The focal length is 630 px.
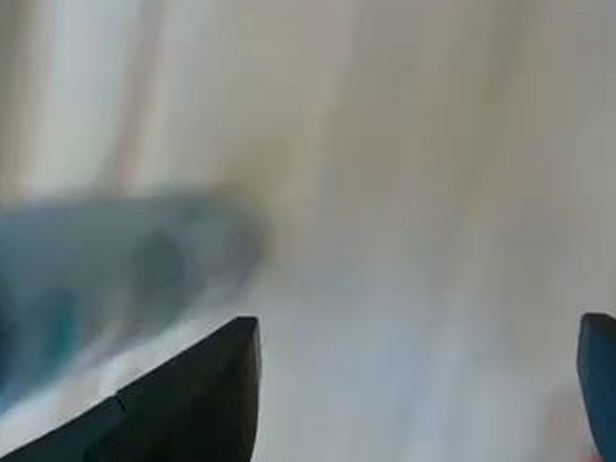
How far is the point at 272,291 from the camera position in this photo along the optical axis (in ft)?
0.956

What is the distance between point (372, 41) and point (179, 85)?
0.092 m

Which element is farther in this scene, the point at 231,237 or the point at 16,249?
the point at 231,237

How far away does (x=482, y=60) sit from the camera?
0.834 feet

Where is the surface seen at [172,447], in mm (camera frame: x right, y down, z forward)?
(-15, 24, 71)

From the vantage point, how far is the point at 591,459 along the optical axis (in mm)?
252

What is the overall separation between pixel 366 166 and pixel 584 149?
0.298 feet

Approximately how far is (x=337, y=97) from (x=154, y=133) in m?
0.090

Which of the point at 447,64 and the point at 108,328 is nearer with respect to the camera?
the point at 108,328

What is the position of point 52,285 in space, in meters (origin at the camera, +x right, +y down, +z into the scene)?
(-0.064, 0.014, 0.163)

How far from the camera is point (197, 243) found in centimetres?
23.9

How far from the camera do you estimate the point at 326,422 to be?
289 mm

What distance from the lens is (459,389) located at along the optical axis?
26.9cm

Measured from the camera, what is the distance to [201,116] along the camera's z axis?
29.4 centimetres

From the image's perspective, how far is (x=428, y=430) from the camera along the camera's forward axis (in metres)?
0.275

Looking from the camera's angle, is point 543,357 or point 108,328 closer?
point 108,328

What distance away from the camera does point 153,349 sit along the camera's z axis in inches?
12.31

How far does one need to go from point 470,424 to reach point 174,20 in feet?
0.745

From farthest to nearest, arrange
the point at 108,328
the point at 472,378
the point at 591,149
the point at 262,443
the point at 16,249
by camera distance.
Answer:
the point at 262,443 > the point at 472,378 > the point at 591,149 > the point at 108,328 > the point at 16,249

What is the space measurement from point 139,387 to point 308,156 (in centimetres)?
20.7

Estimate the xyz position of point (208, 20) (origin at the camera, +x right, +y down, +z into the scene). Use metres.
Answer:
(-0.044, -0.096, 0.289)

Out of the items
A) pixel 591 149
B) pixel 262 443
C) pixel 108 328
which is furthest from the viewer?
pixel 262 443

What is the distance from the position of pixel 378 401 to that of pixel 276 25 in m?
0.174
